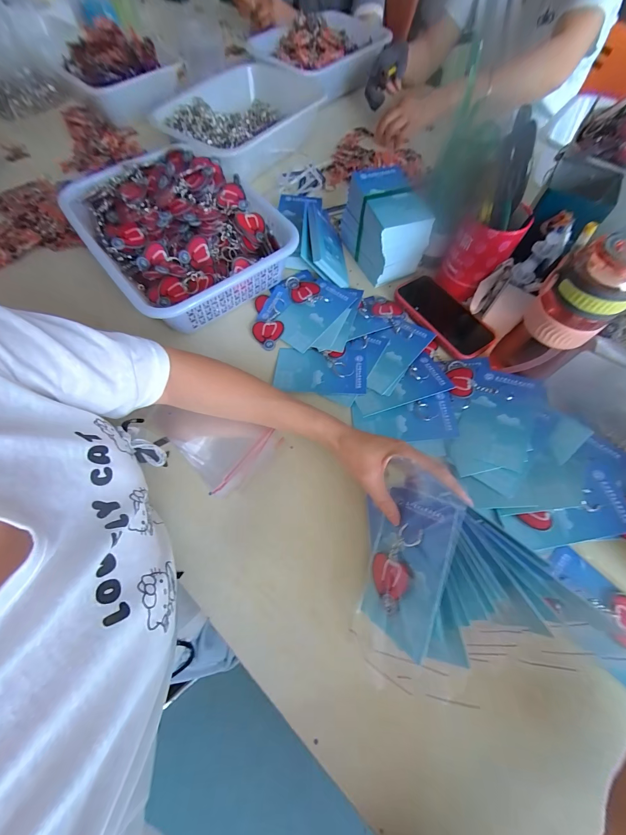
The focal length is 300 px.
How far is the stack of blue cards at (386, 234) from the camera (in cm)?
49.7
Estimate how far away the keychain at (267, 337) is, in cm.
47.9
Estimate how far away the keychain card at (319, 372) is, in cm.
44.6
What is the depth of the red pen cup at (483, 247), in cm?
46.9
